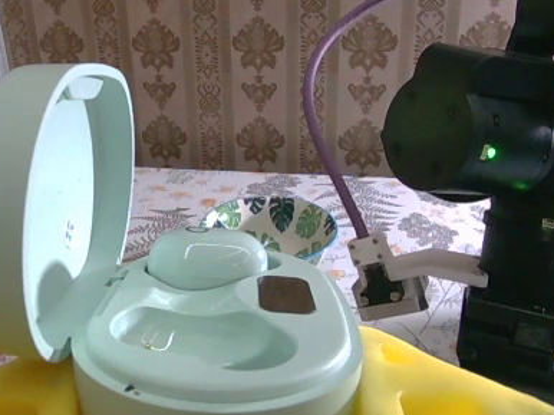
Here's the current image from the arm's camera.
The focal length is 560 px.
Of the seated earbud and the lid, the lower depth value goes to the lid.
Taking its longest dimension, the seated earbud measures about 2 cm.
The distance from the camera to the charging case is 7 cm.
